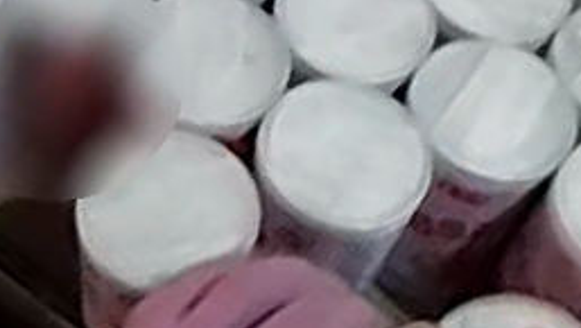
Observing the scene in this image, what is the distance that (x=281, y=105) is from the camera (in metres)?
0.490

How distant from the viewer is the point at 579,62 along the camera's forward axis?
20.70 inches

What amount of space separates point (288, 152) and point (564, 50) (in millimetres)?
129

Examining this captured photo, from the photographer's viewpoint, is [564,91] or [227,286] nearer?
[227,286]

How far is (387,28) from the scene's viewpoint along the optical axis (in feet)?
1.700

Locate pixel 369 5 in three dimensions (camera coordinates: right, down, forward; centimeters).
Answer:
(3.2, -6.4, 52.3)

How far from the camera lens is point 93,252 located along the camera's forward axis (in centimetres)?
44.2

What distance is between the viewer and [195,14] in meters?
0.509

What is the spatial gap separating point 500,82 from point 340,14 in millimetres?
68

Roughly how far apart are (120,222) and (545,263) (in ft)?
0.566

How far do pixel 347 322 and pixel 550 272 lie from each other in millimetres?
136

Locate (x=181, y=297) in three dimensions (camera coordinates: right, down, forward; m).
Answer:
(-0.034, 0.042, 0.409)

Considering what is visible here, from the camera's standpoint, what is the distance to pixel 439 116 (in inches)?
19.76

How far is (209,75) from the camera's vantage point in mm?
493

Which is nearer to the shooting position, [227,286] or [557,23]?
[227,286]

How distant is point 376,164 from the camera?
48.0 centimetres

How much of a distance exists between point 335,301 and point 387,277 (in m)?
0.134

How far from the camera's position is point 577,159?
1.645ft

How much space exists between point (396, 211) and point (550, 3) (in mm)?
122

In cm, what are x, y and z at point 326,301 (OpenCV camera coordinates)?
(1.1, 4.3, 40.6)
